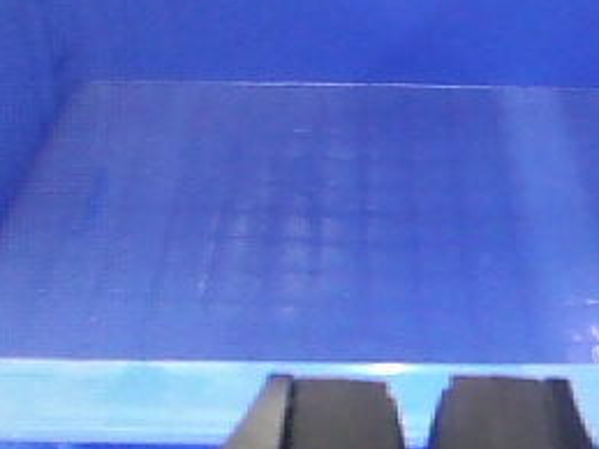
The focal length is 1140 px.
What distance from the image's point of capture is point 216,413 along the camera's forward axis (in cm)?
15.9

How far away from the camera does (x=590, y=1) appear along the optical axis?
0.53m

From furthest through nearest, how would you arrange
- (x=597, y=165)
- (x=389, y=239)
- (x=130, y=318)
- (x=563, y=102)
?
(x=563, y=102)
(x=597, y=165)
(x=389, y=239)
(x=130, y=318)

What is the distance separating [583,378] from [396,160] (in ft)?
1.15

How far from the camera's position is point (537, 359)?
394 millimetres

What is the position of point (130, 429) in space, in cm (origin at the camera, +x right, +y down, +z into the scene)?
(-2.3, 2.8, 15.7)

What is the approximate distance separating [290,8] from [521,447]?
0.46 metres

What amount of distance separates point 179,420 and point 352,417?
0.178 ft

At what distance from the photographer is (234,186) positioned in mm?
492

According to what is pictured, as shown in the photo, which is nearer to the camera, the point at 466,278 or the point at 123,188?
the point at 466,278

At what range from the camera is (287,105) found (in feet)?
1.82

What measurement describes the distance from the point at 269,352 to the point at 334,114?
0.584 feet

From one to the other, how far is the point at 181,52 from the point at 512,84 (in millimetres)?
164

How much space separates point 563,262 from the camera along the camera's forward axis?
441mm

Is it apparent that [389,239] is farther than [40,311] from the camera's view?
Yes

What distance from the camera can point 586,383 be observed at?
0.526 ft

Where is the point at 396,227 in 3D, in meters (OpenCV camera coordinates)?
(0.040, 0.001, 0.465)

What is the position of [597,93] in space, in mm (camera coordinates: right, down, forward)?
(148, -65, 558)

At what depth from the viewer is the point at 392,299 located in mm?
425

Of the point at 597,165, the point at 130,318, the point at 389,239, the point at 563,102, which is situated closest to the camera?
the point at 130,318

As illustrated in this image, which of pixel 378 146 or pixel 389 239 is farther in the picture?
pixel 378 146

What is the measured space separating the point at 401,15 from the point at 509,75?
0.205 ft

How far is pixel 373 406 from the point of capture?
11.0 centimetres
